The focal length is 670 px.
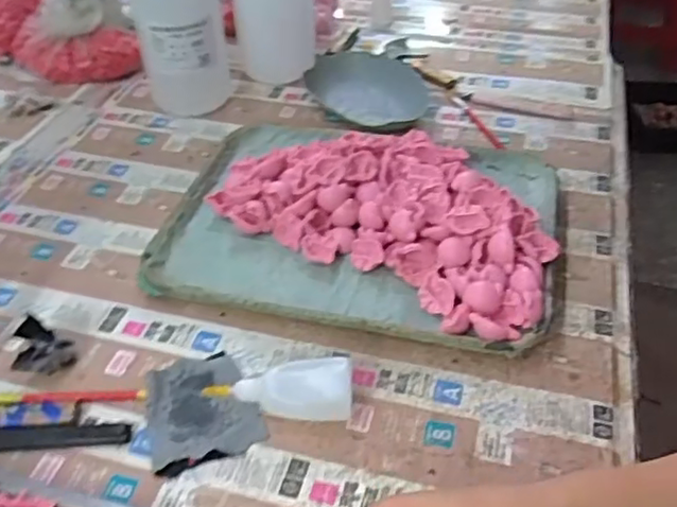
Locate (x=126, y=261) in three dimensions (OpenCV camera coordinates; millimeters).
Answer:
(-188, 7, 595)

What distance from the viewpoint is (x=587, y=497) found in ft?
1.09

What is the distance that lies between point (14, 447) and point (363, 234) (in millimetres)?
310

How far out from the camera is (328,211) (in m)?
0.60

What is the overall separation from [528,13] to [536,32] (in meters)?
0.07

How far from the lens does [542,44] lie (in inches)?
35.57

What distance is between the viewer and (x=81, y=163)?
70.8 cm

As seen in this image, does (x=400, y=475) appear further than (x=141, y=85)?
No

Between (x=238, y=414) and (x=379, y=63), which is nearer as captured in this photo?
(x=238, y=414)

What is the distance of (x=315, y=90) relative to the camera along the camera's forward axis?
0.78m

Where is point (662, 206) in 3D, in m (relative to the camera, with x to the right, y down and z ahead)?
(0.839, -0.122, 1.735)

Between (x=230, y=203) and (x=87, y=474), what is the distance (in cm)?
26.9

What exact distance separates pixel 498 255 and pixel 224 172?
0.29 meters

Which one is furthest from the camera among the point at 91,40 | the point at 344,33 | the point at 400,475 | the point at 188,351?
the point at 344,33

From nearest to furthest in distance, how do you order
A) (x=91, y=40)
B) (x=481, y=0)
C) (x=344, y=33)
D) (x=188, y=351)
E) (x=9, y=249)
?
(x=188, y=351) → (x=9, y=249) → (x=91, y=40) → (x=344, y=33) → (x=481, y=0)

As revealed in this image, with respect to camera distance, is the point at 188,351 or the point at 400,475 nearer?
the point at 400,475

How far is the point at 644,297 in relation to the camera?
59.59 inches

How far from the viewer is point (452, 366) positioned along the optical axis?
1.642 ft

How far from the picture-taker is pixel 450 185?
1.958ft

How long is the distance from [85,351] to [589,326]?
39.5 centimetres

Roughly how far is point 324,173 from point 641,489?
0.36m

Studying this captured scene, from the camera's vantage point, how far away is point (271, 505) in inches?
16.65

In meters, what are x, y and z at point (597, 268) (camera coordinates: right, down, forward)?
(0.221, 0.013, 0.571)
